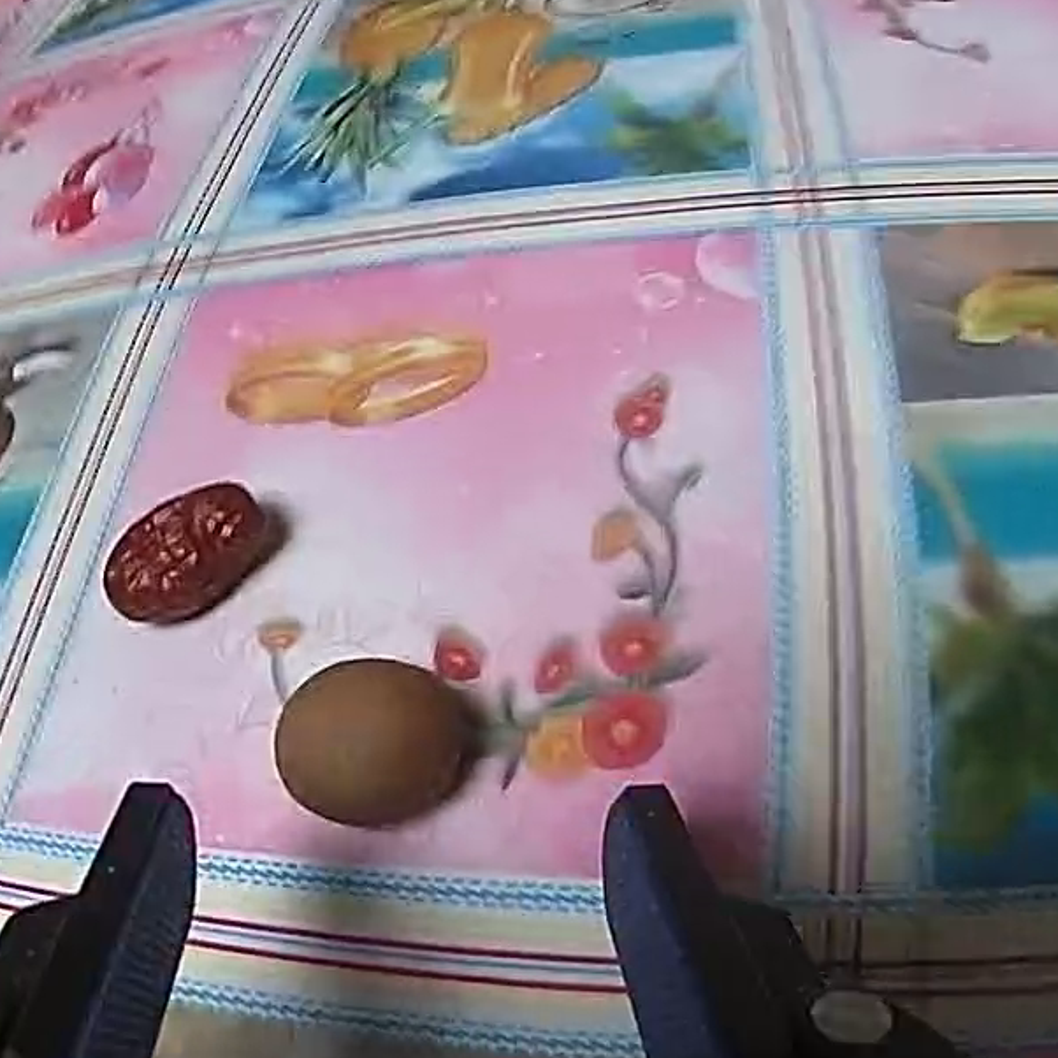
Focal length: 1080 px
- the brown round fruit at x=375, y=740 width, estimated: 2.5 cm.
